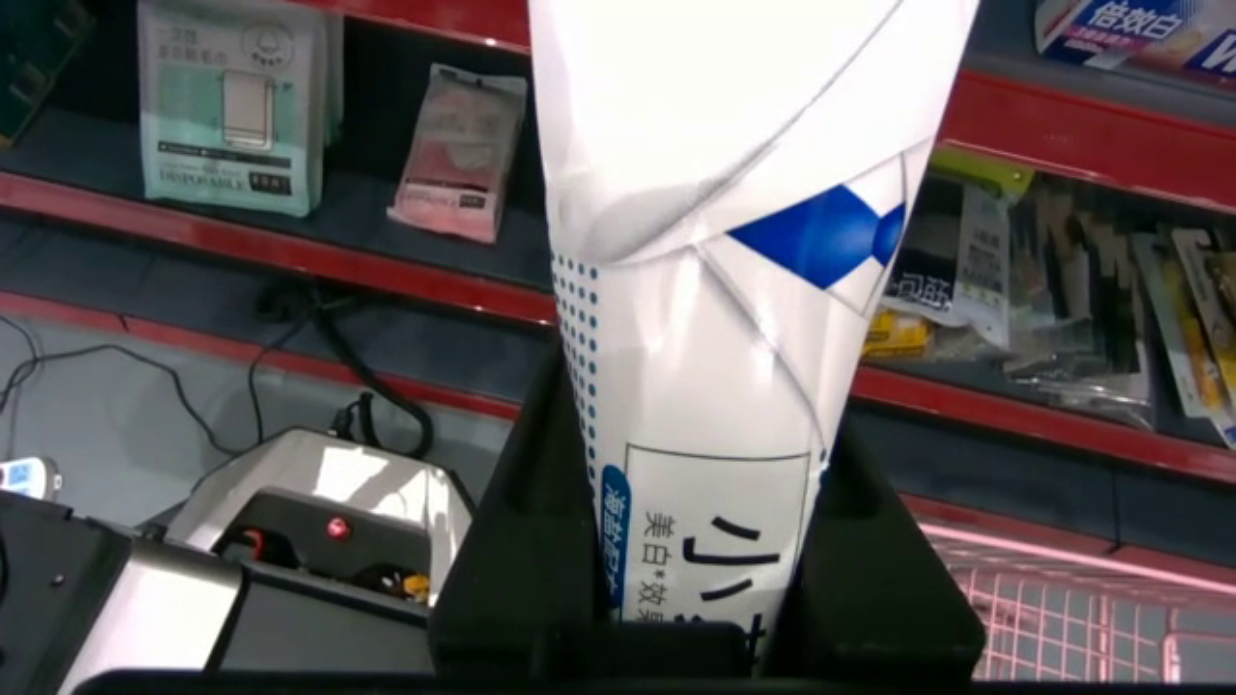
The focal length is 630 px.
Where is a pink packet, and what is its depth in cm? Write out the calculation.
Location: (452, 186)
Endpoints: (415, 140), (510, 162)
Apparent size = sqrt((510 - 415)^2 + (162 - 140)^2) = 98 px
Actual size ≈ 11.4 cm
Distance from the camera = focal length * actual size / apparent size = 630 * 11.4 / 98 = 73.3 cm
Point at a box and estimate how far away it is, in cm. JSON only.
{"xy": [1155, 35], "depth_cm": 29.2}
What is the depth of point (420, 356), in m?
1.14
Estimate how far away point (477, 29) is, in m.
0.32
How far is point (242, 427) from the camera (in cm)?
114.2
